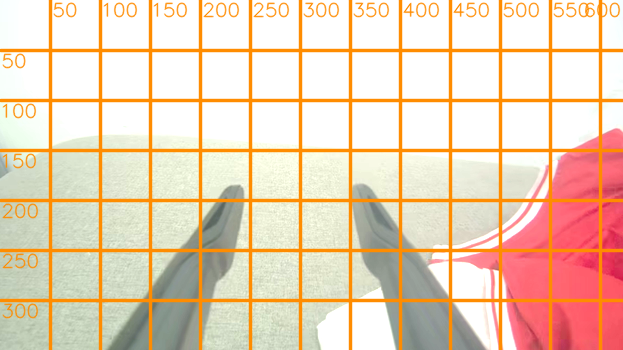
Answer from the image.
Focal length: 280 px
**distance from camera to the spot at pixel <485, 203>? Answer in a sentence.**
The camera is 361 millimeters from the spot at pixel <485, 203>.

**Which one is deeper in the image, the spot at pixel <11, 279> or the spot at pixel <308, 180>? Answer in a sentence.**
That would be the spot at pixel <308, 180>.

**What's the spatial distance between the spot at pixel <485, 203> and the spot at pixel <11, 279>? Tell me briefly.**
About 497 millimeters apart.

